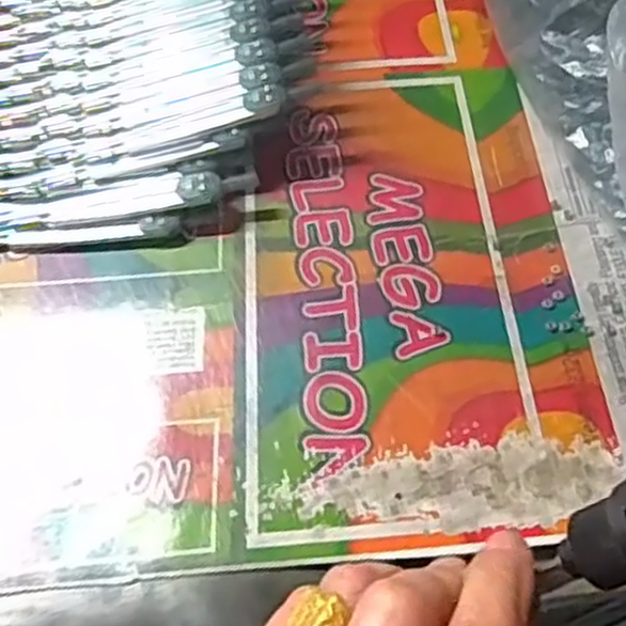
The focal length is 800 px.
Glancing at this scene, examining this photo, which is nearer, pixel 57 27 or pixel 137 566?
pixel 137 566

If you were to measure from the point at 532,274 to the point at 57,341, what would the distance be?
0.644 feet

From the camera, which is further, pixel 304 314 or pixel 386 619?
pixel 304 314

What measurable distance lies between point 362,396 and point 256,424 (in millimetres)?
41

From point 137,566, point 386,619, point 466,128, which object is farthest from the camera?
point 466,128

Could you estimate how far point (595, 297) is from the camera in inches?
12.88

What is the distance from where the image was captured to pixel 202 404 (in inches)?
12.29

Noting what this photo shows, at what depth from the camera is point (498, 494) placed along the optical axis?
0.289 metres

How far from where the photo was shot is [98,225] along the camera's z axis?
348 millimetres

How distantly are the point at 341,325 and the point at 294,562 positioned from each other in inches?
3.62

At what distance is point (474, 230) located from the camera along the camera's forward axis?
344 mm

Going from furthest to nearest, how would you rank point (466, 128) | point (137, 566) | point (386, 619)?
point (466, 128), point (137, 566), point (386, 619)

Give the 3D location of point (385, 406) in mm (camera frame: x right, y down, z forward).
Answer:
(28, 35, 308)

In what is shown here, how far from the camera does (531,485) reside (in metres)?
0.290

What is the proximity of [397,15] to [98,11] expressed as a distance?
15.4 centimetres

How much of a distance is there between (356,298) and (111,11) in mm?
195

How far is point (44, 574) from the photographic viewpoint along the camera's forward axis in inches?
11.11

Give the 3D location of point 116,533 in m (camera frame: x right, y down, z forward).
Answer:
(-0.066, 0.074, 0.288)

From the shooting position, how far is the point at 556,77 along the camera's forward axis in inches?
13.75

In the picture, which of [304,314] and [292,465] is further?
[304,314]

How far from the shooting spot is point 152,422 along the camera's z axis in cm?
30.9

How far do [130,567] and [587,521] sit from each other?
0.506 feet

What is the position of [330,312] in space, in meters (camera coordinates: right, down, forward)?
(0.007, -0.001, 0.330)
